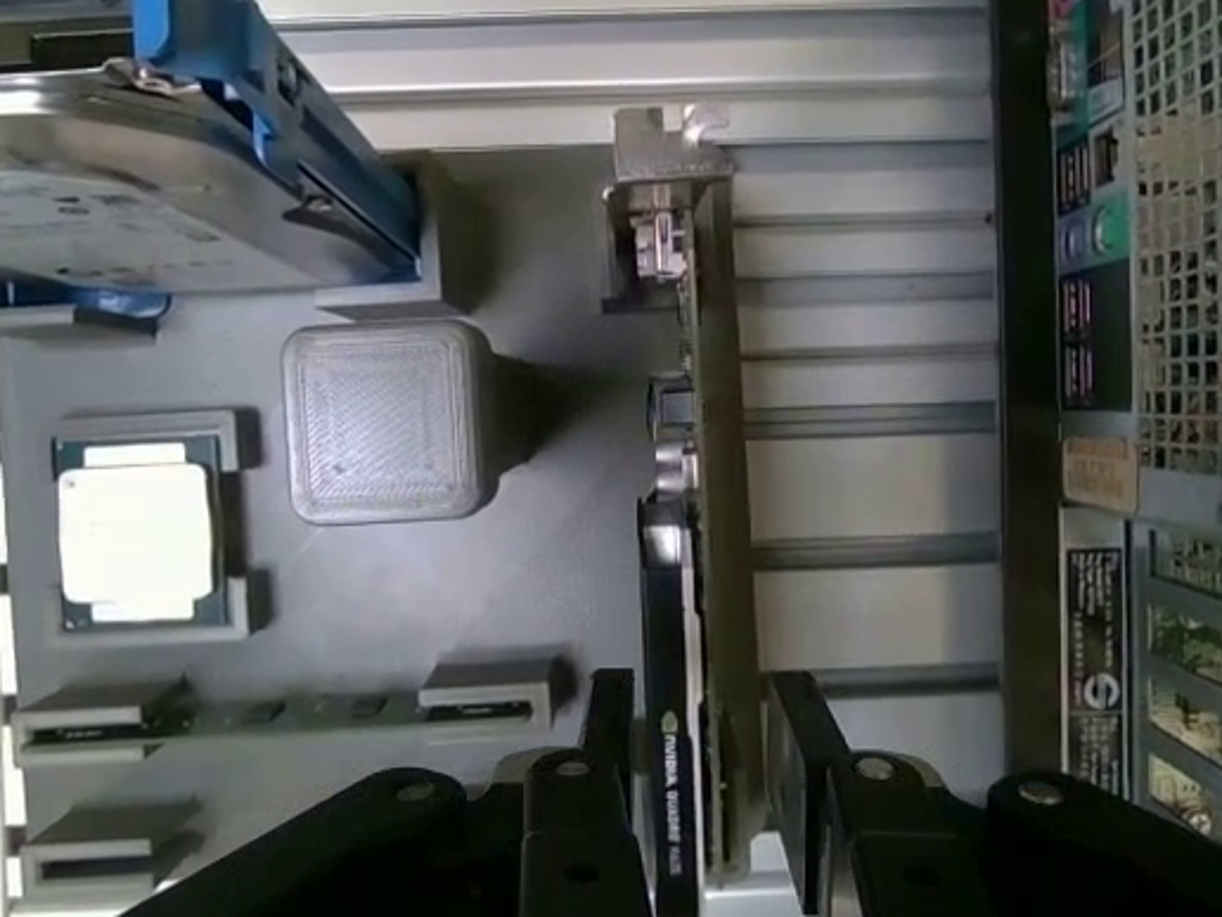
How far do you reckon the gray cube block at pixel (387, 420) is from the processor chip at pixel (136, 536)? Estimated: 162 mm.
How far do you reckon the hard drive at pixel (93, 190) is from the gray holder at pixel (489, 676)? Estimated: 157 mm.
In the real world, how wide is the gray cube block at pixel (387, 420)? Maybe 30 mm.
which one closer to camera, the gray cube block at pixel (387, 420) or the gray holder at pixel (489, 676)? It looks like the gray cube block is nearer.
